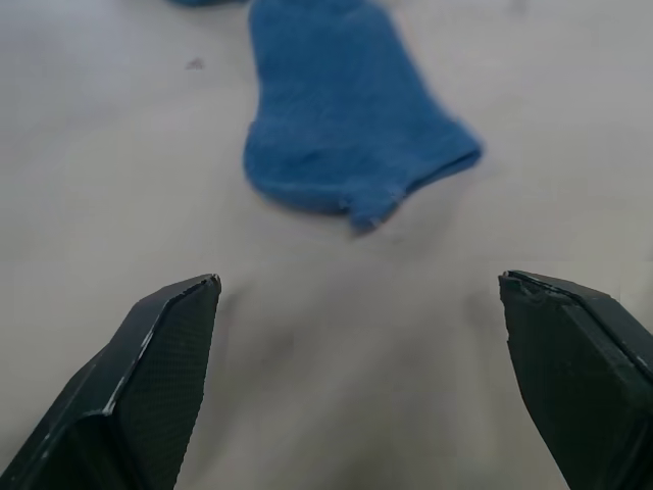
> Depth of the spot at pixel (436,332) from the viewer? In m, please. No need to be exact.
0.11 meters
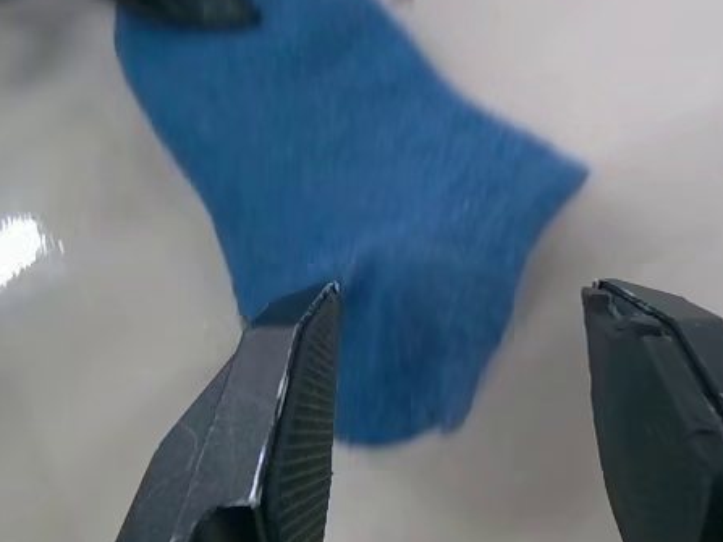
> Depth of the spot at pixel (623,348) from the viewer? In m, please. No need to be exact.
0.08 meters
